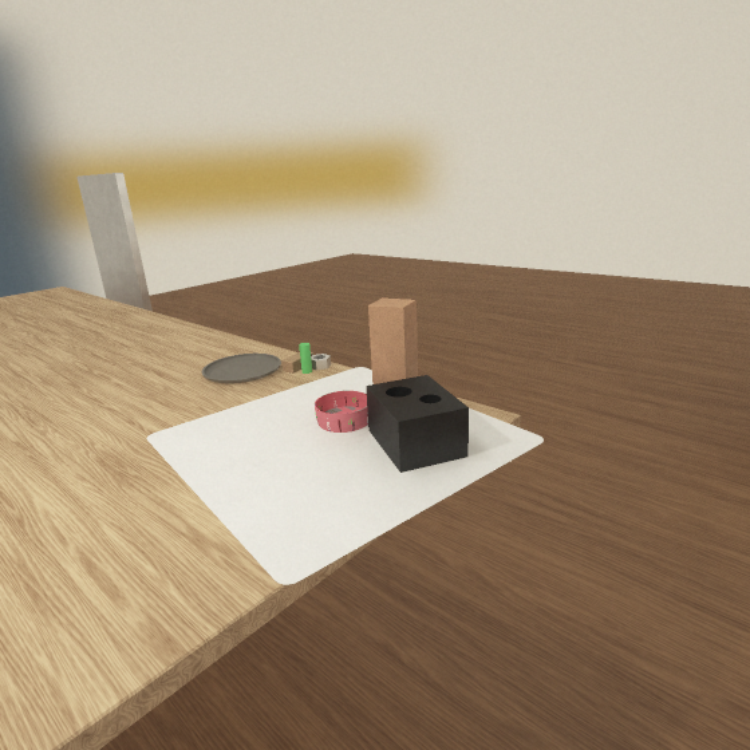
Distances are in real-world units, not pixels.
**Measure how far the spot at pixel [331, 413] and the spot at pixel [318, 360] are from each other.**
22.1 centimetres

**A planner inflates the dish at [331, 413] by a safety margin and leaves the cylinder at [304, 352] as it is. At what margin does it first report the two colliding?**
18.9 centimetres

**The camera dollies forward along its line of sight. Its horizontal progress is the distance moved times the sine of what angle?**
69 degrees

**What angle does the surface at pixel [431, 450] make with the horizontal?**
90 degrees

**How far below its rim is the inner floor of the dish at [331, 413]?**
2.7 centimetres

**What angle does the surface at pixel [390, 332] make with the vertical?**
0 degrees

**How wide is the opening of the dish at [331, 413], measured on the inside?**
8.6 centimetres

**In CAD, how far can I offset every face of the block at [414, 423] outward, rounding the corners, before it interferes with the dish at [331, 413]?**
1.1 centimetres

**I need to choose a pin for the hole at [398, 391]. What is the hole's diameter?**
3.7 centimetres

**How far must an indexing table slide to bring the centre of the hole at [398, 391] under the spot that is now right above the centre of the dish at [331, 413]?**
11.0 centimetres

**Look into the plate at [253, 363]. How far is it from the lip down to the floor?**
1.0 centimetres

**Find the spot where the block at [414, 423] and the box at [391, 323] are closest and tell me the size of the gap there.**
0.8 centimetres

